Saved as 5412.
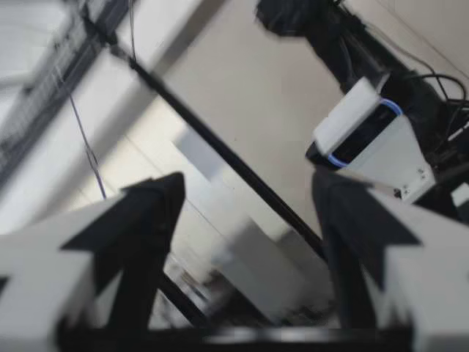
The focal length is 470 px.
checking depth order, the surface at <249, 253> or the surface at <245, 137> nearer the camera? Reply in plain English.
The surface at <245, 137> is closest.
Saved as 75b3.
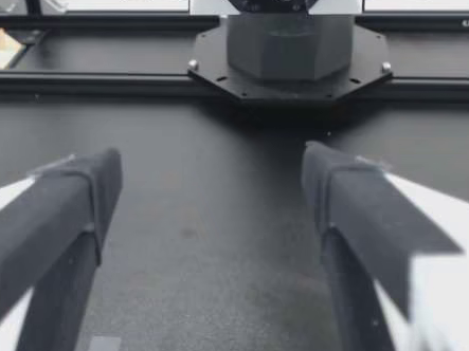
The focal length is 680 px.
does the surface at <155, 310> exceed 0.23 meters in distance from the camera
Yes.
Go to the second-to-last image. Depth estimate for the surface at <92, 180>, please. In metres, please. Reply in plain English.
It's 2.24 meters away.
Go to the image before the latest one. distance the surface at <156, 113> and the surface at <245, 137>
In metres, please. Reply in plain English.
Roughly 0.59 meters in a straight line.
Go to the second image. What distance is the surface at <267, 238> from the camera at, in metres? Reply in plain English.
Estimated at 0.51 meters.
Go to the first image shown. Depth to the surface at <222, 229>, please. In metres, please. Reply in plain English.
Depth: 2.11 meters.
